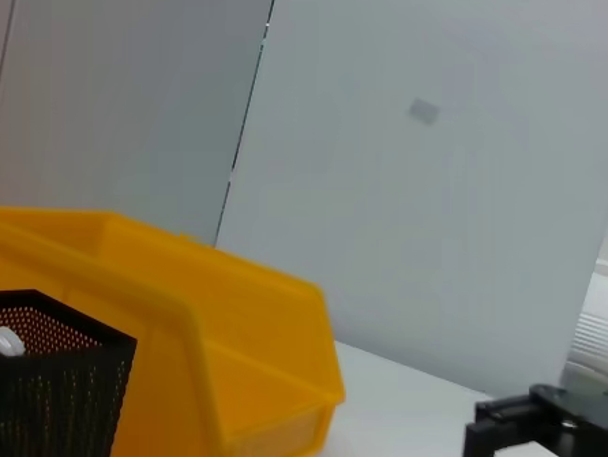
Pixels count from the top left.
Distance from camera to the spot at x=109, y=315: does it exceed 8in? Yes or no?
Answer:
yes
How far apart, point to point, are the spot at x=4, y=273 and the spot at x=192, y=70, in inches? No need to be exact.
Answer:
The actual distance between the spot at x=4, y=273 and the spot at x=192, y=70 is close to 16in.
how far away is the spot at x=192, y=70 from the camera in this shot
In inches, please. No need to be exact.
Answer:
The photo places the spot at x=192, y=70 at a depth of 32in.
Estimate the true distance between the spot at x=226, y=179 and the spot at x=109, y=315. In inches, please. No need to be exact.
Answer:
The vector from the spot at x=226, y=179 to the spot at x=109, y=315 has a length of 21in.
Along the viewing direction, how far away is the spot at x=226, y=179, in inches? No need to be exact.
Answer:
The spot at x=226, y=179 appears at a camera distance of 38in.
